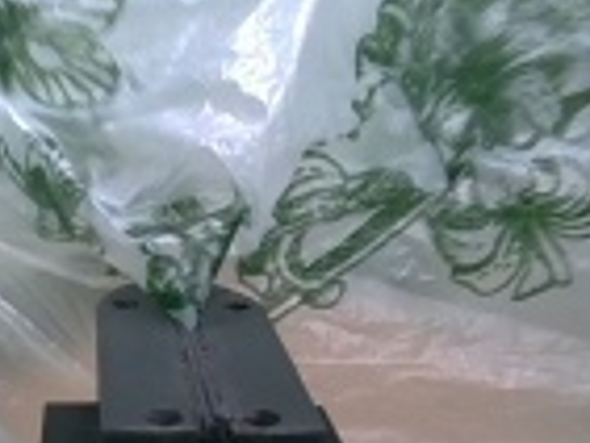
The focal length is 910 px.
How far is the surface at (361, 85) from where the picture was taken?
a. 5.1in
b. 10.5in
a.
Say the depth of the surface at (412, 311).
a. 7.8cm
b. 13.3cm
b.
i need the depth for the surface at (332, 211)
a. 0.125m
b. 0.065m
a.
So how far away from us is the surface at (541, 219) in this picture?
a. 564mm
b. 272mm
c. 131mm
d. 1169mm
c.
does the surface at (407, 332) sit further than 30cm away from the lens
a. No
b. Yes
a.
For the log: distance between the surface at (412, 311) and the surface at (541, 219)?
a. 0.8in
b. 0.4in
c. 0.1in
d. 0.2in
a.
